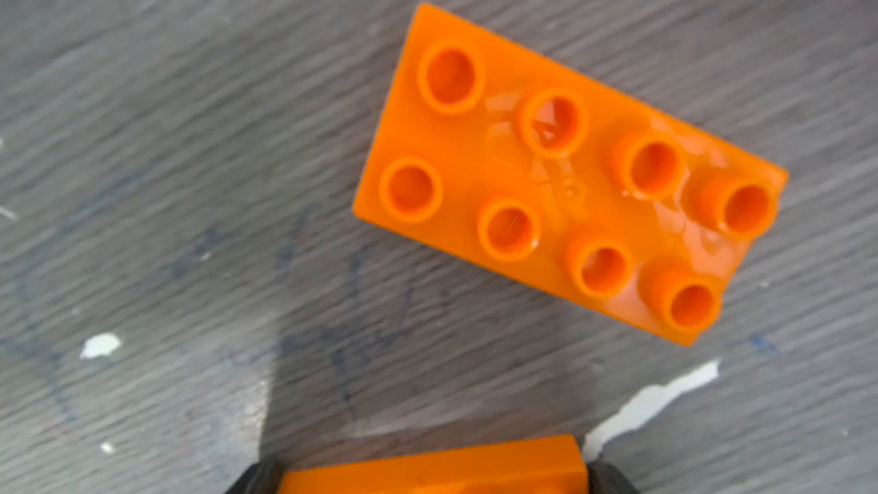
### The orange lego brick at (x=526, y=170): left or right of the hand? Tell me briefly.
The orange lego brick at (x=526, y=170) is positioned to the gripper's right.

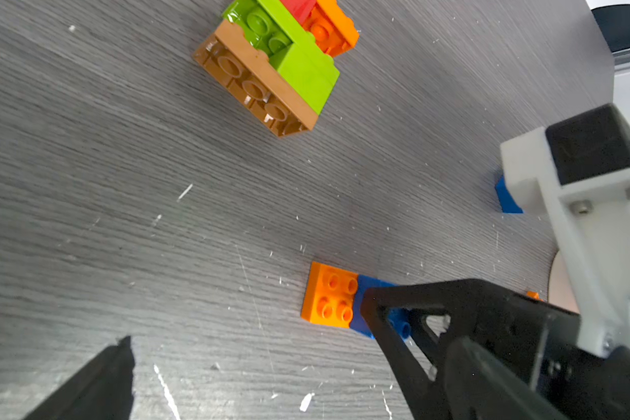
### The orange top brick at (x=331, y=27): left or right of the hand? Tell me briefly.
The orange top brick at (x=331, y=27) is positioned to the gripper's right.

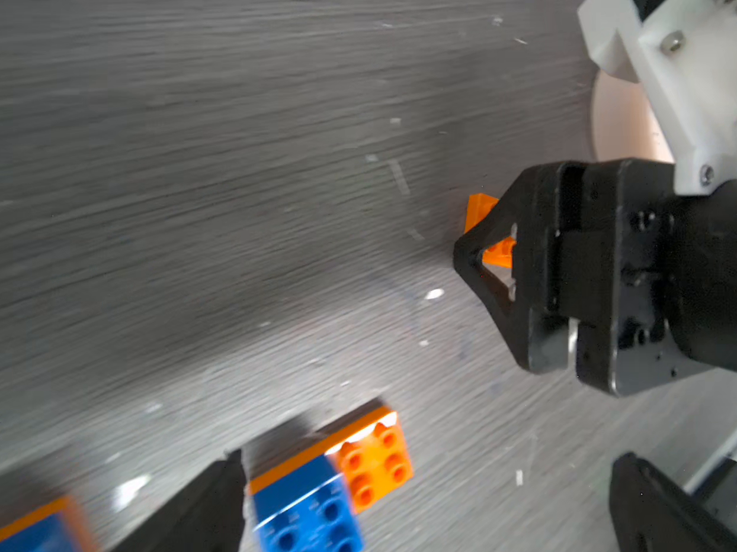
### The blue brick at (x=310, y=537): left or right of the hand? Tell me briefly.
The blue brick at (x=310, y=537) is positioned to the gripper's left.

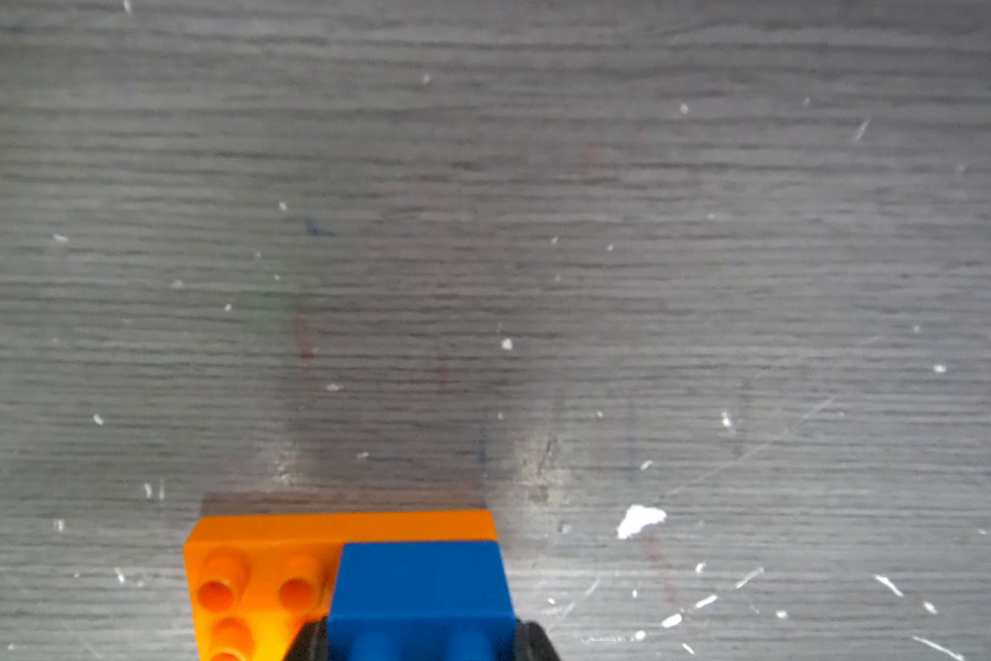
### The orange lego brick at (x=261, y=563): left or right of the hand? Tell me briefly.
The orange lego brick at (x=261, y=563) is positioned to the gripper's left.

